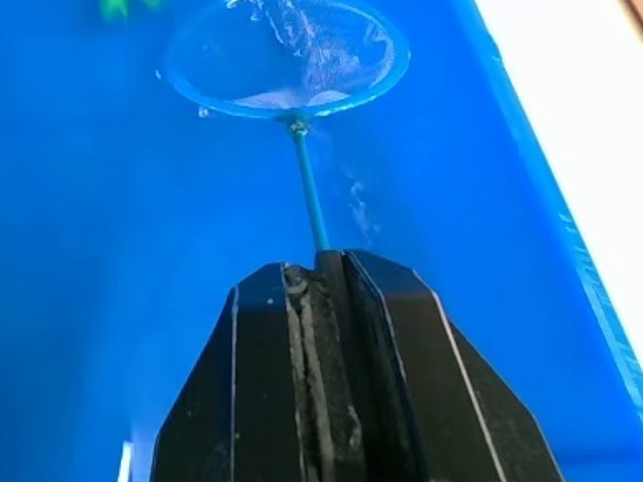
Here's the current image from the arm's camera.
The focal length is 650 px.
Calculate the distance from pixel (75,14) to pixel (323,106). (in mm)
~84 mm
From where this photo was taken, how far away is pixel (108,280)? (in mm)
~172 mm
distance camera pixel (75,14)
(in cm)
~19.2 cm
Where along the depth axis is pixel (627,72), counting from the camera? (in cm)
~36.7 cm
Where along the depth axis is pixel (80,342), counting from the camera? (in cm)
~16.4 cm
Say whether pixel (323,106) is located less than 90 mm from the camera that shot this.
no
